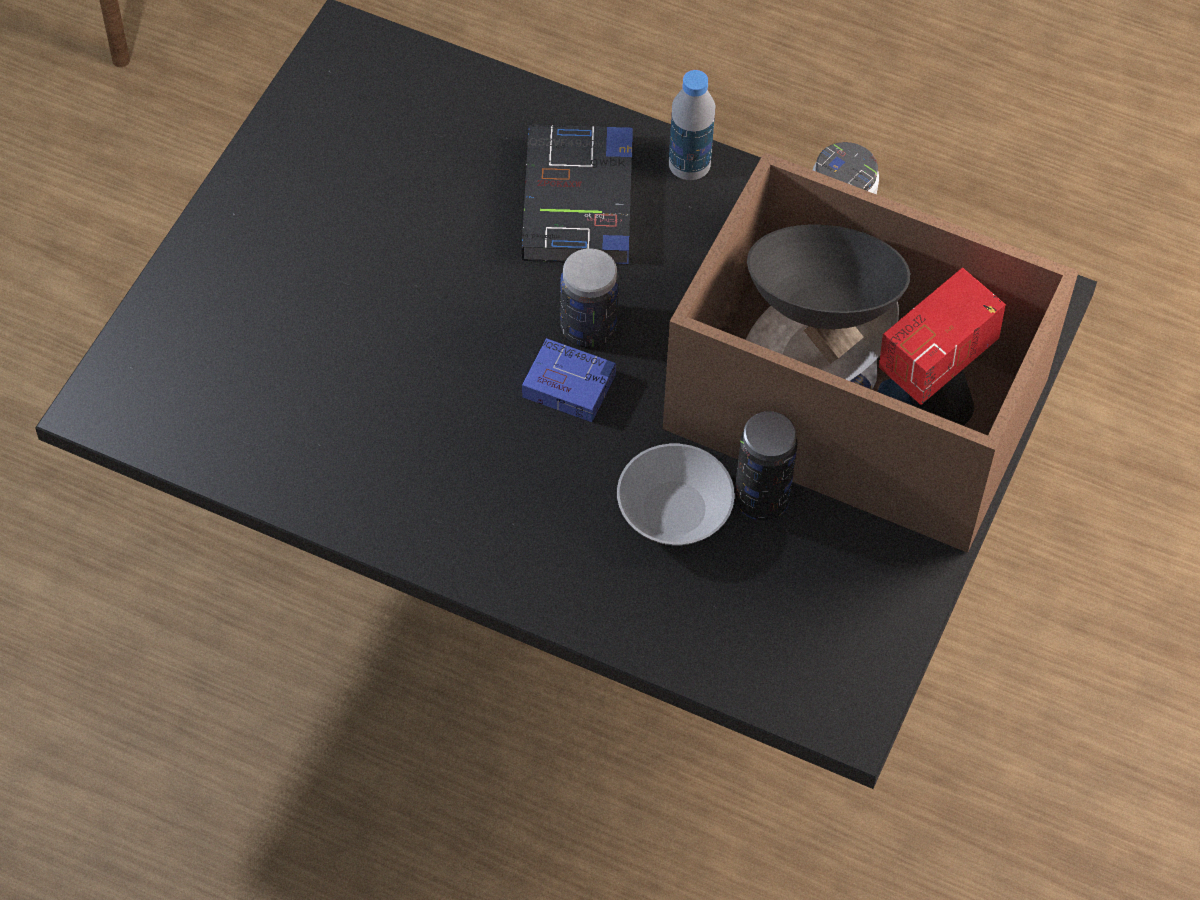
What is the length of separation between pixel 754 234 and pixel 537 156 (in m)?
0.329

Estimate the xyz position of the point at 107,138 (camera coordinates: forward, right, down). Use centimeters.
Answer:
(418.2, -77.0, -48.7)

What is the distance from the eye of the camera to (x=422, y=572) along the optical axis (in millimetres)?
3003

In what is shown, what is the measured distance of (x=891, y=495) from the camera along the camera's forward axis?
3.003 metres

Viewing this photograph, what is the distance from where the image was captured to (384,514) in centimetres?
304.2

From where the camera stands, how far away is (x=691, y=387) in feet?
9.874

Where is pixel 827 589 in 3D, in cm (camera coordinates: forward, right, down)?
(299.9, 25.5, 15.6)

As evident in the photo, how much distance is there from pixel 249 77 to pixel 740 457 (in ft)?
5.200

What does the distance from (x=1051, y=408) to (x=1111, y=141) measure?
20.49 inches

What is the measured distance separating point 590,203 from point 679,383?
33.7cm

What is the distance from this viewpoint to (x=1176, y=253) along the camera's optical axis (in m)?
4.097

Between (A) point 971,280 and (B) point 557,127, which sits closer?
(A) point 971,280

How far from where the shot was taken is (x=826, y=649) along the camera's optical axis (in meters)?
2.959

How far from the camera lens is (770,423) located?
2.946 metres

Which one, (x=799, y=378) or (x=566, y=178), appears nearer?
(x=799, y=378)

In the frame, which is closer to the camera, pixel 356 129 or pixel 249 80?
pixel 356 129

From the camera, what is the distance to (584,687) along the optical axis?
12.101 feet
